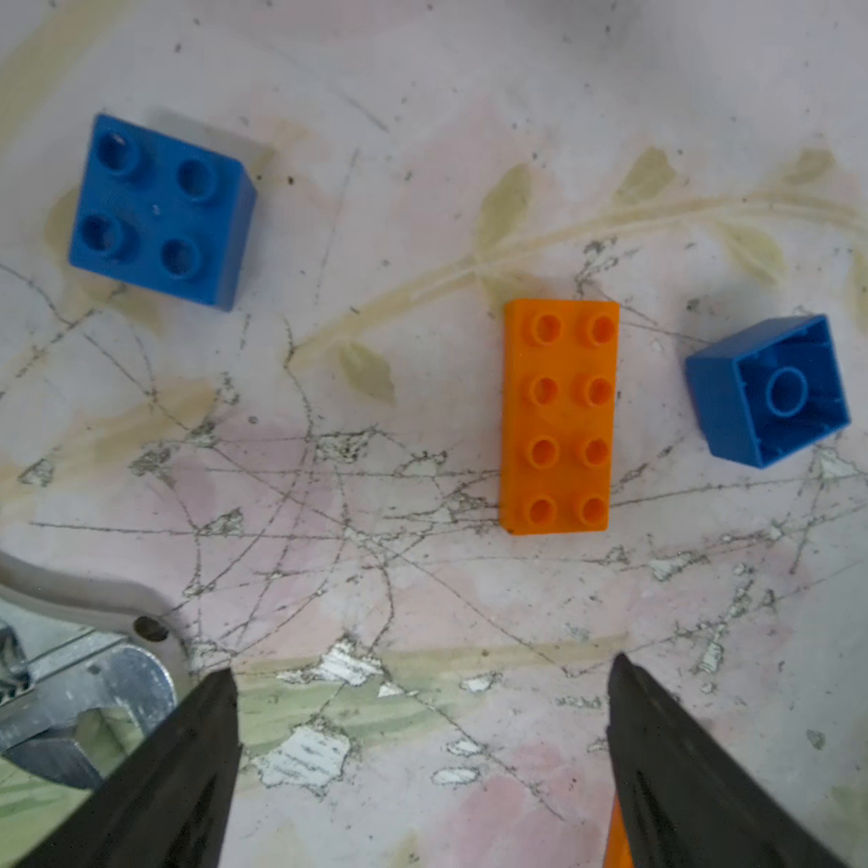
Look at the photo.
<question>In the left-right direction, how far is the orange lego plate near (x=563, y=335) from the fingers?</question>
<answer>3.8 cm to the right</answer>
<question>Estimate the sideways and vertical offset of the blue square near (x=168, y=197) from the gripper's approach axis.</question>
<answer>5.7 cm to the left, 8.1 cm up</answer>
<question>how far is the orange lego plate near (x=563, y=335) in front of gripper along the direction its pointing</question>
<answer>7.0 cm</answer>
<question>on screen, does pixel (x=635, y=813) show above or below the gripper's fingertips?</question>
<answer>Below</answer>
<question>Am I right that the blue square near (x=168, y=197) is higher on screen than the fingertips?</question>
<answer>Yes</answer>
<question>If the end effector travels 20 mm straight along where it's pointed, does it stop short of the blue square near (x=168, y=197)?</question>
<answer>Yes</answer>
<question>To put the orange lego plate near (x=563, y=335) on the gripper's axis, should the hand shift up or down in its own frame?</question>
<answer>Up</answer>
